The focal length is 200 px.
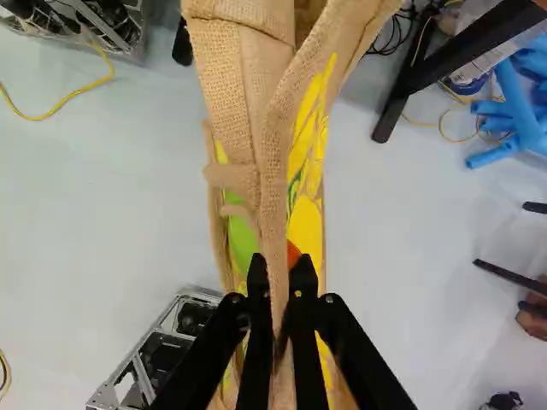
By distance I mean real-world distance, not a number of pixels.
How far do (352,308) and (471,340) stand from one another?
74.3cm

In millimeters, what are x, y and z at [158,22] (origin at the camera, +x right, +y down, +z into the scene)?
(-489, -758, 792)

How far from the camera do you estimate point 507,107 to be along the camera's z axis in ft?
2.749

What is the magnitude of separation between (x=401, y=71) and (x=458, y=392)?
1794 mm

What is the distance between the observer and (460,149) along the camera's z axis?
37.14 inches

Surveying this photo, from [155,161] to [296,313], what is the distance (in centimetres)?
98.0

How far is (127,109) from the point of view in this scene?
83.9 cm

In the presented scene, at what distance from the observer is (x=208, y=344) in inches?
3.91

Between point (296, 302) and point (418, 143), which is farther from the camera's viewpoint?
point (418, 143)

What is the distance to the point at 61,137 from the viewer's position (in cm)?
84.2

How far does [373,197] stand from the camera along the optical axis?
0.956 metres

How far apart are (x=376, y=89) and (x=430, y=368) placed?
149.9 cm

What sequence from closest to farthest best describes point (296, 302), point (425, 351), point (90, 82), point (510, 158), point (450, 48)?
point (296, 302) → point (450, 48) → point (90, 82) → point (510, 158) → point (425, 351)

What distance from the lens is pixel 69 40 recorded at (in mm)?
712

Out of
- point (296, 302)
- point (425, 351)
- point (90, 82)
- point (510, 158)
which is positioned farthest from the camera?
point (425, 351)

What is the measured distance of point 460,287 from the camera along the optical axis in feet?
3.481

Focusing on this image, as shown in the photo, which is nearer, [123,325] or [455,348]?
[123,325]

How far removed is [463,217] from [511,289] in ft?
1.782

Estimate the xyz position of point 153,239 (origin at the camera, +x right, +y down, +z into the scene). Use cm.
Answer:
(-58.4, 12.3, 93.3)

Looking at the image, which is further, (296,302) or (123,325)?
(123,325)

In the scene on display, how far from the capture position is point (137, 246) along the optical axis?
934 mm

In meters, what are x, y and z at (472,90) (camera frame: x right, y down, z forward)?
(0.796, -0.509, 0.832)

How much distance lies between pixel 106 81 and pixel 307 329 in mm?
1179
